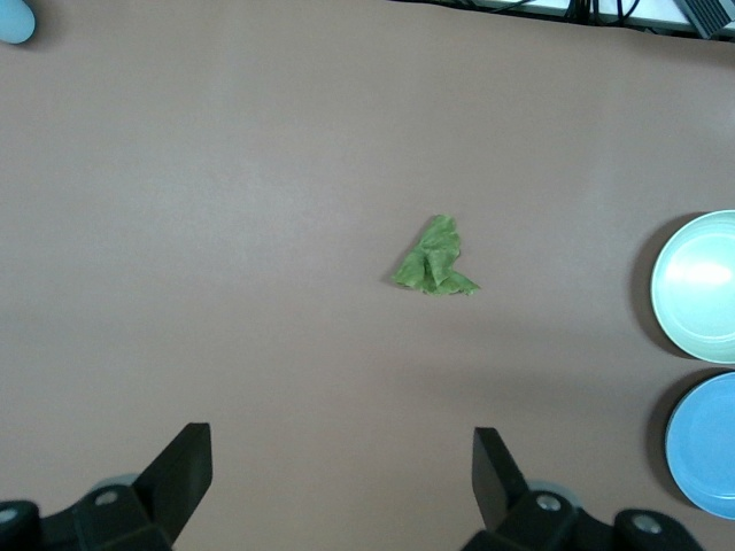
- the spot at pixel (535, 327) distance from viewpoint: 59.7 centimeters
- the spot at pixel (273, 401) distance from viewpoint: 60.7 centimeters
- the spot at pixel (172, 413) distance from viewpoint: 61.0 centimeters
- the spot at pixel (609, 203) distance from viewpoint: 58.9 centimeters
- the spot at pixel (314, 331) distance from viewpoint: 60.2 centimeters
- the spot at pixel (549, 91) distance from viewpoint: 58.5 centimeters
